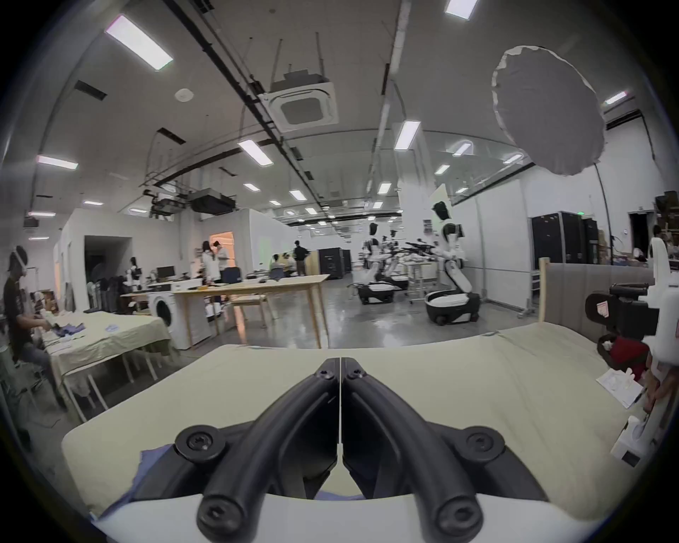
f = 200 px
The depth at the surface at (x=290, y=279) is 2.17 metres.
The camera's distance to the surface at (x=404, y=391) comes out to 0.57 metres.
Depth-wise, of the surface at (x=420, y=204) and the surface at (x=311, y=240), the nearer is the surface at (x=420, y=204).
A straight line from the surface at (x=180, y=296) to the surface at (x=420, y=204) would be 6.03 metres long.
The surface at (x=180, y=296) sits 1.88 metres from the camera.
